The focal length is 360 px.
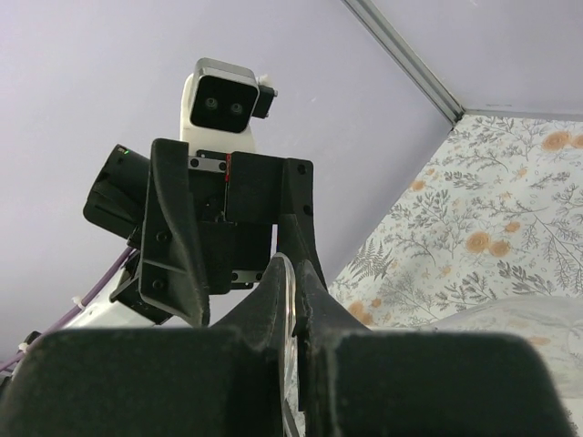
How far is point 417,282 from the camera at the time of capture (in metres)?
0.627

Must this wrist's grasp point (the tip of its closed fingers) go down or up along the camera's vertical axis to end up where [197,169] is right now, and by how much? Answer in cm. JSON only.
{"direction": "up", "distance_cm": 5.5}

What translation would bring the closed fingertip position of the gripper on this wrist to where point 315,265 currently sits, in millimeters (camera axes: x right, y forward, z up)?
(13, 67, -7)

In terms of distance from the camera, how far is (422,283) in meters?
0.617

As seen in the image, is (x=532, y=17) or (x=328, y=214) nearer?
(x=532, y=17)

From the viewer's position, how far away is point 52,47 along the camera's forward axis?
0.589 meters

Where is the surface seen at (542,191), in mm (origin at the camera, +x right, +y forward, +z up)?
(376, 536, 47)

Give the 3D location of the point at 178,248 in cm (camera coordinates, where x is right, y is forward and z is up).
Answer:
(-6.4, 19.9, -1.5)

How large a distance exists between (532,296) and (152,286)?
474mm

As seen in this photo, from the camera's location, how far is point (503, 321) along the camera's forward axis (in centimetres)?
47.6

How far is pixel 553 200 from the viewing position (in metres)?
0.515

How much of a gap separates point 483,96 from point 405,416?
0.819 m

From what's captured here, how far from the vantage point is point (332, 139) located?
0.777 m

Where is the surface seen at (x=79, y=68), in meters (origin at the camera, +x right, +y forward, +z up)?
(-0.371, 0.609, 0.266)

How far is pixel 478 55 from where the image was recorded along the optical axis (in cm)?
60.6

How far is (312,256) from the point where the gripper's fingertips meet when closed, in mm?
75

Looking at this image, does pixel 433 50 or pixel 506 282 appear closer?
pixel 506 282

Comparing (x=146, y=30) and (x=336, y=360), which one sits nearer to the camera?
(x=336, y=360)

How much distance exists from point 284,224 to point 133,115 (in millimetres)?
541

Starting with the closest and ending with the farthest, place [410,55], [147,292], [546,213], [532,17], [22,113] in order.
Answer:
[147,292] < [532,17] < [546,213] < [22,113] < [410,55]

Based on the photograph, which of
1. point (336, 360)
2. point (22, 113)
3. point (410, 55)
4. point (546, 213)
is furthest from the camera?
point (410, 55)

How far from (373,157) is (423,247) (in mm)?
256

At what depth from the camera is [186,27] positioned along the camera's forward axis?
634 millimetres

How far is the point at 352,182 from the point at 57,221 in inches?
24.10

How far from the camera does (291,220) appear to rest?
0.781ft

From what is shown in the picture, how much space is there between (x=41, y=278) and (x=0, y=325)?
129mm

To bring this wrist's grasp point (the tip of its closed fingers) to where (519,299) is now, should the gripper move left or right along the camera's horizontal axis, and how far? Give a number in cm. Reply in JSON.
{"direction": "right", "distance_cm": 30.4}
